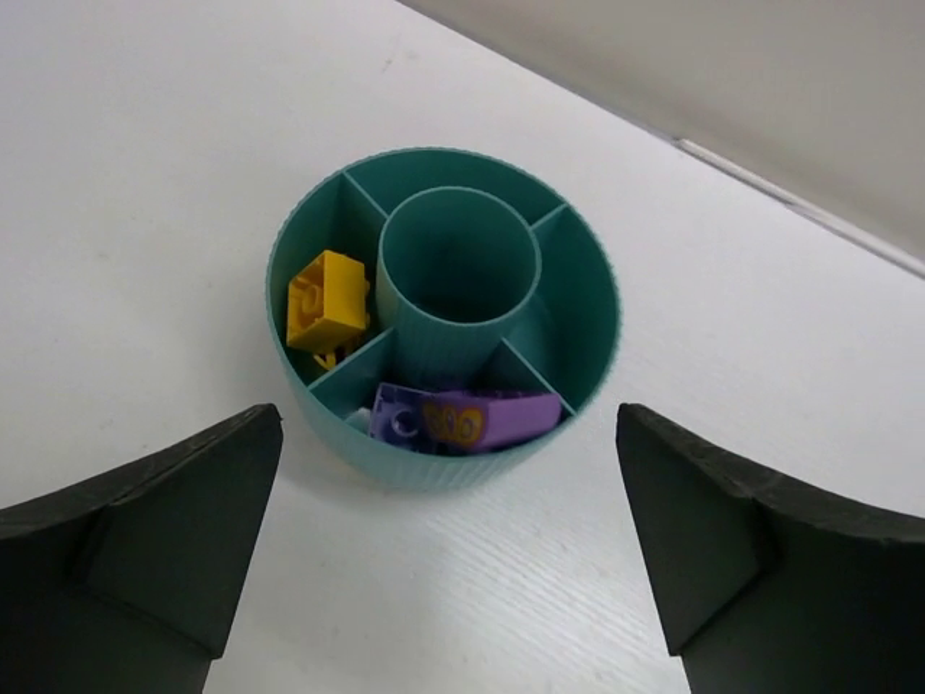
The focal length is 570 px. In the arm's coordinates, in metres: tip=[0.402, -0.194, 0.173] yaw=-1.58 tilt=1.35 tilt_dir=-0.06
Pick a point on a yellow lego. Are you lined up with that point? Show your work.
Yellow lego: pixel (325, 317)
Going straight down, the gripper lands at: (391, 518)
Gap right in the image ~ -0.038 m
Gap up in the image ~ 0.061 m
Image right, in the arm's axes = (cos(yaw), sin(yaw)) = (cos(-1.58), sin(-1.58)) = (-0.009, -1.000)
Image up, in the arm's axes = (-sin(yaw), cos(yaw)) = (1.000, -0.009)
Move = gap right * image right + gap up * image up = -0.038 * (-0.009, -1.000) + 0.061 * (1.000, -0.009) = (0.061, 0.037) m
New position = tip + move = (0.402, -0.194) + (0.061, 0.037) = (0.463, -0.157) m
Length of the move = sqrt(0.061**2 + 0.037**2) = 0.071 m
Lined up (within 0.02 m)? 0.071 >= 0.02, so no
